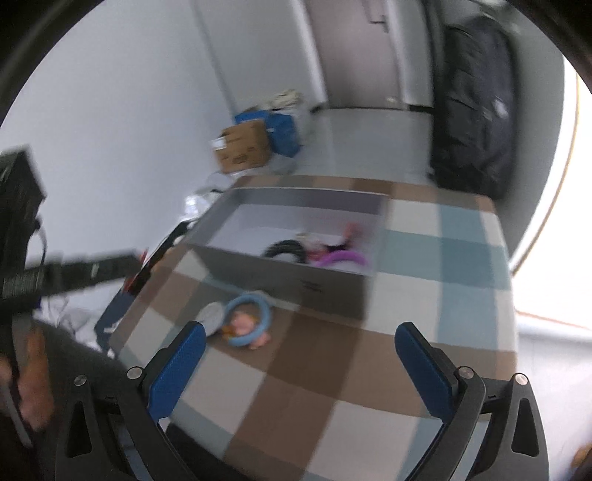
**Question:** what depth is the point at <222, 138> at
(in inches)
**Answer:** Around 40 inches.

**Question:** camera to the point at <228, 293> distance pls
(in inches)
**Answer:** Roughly 9 inches.

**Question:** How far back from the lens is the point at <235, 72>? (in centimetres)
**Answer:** 107 centimetres or so.

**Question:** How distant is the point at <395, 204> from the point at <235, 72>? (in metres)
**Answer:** Approximately 1.48 metres.

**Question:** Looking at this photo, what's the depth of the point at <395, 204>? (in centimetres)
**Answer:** It's about 28 centimetres away.

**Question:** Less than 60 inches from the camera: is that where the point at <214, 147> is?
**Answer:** Yep

